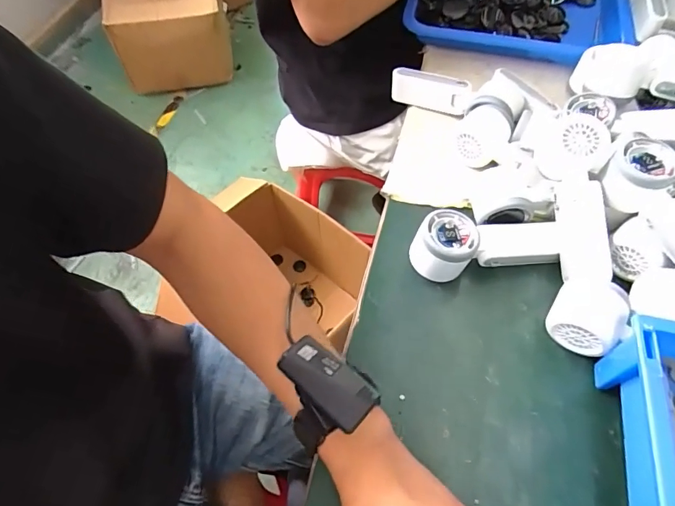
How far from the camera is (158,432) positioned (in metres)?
0.425

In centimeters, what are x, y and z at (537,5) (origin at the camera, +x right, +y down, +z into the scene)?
(30.6, -37.9, 66.4)

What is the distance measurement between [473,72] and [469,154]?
18.5 centimetres

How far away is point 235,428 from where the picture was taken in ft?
1.695

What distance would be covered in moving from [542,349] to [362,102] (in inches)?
20.63

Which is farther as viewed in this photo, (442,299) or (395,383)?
(442,299)

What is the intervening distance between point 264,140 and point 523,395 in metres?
1.578

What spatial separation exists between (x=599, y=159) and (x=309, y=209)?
702 millimetres

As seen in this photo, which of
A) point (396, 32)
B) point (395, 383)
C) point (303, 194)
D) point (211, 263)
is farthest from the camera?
point (303, 194)

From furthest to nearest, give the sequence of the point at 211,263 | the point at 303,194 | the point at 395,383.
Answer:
the point at 303,194 > the point at 395,383 > the point at 211,263

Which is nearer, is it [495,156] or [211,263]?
[211,263]

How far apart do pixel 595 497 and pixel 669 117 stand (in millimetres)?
405

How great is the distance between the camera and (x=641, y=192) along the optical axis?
1.392ft

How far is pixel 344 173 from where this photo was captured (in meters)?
0.994

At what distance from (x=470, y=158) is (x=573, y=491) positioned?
0.345 m

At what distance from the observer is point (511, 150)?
49.0 centimetres

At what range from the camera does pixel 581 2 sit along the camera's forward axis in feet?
2.249

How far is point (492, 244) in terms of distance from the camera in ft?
1.449

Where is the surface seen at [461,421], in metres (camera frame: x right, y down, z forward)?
(0.108, 0.147, 0.379)

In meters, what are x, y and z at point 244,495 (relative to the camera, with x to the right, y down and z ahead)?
(-0.123, 0.321, 0.575)

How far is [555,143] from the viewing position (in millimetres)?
430

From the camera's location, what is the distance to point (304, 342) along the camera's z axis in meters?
0.311

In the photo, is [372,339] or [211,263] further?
[372,339]
